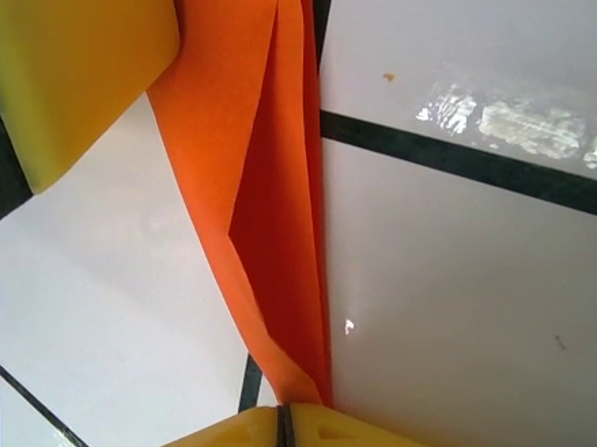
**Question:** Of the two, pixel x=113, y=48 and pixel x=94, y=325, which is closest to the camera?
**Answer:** pixel x=113, y=48

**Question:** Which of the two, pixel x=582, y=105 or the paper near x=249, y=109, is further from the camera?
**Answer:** the paper near x=249, y=109

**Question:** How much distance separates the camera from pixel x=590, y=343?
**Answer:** roughly 6.6 cm

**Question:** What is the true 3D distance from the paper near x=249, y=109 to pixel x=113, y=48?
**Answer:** roughly 2.2 cm

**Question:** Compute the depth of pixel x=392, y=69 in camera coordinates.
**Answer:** roughly 7.5 cm

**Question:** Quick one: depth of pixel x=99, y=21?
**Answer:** roughly 7.6 cm

